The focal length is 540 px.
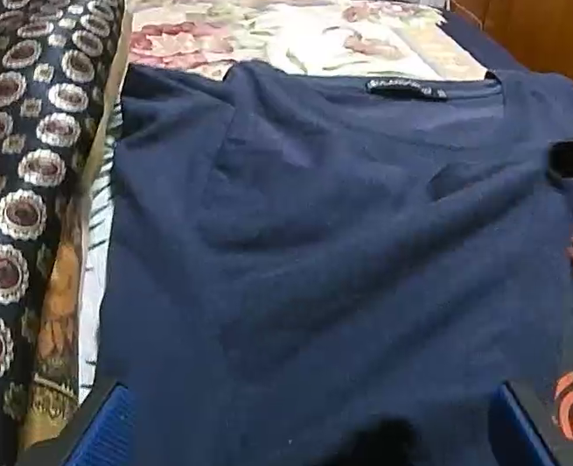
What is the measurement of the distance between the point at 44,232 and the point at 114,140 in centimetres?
14.2

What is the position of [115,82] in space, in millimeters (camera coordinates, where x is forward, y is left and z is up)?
(242, 82, 71)

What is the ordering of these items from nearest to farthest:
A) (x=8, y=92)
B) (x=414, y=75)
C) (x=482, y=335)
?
1. (x=8, y=92)
2. (x=482, y=335)
3. (x=414, y=75)

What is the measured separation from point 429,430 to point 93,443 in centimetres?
10.4

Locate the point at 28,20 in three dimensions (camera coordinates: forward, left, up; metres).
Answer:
(0.193, 0.106, 0.088)

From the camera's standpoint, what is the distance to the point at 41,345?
0.431ft

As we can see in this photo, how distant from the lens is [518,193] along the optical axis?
0.241m

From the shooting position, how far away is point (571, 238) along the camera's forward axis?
0.819 feet

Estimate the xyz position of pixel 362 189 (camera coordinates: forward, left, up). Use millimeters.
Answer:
(247, -35, 20)

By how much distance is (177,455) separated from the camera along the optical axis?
0.150m

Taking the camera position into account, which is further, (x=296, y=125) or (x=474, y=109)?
(x=474, y=109)

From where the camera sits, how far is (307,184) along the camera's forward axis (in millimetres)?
244

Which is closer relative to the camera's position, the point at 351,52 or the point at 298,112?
the point at 298,112

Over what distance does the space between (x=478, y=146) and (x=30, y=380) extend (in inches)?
10.67

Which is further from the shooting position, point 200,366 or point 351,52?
point 351,52

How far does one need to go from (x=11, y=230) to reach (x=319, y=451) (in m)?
0.107

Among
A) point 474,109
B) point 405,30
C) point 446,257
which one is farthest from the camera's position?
point 405,30

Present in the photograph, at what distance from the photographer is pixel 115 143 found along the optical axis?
10.24 inches

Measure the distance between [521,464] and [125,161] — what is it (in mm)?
208

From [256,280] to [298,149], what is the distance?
8.8cm

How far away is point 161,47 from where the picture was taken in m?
1.048

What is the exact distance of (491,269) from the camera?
21.5 centimetres

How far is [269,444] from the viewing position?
155 millimetres
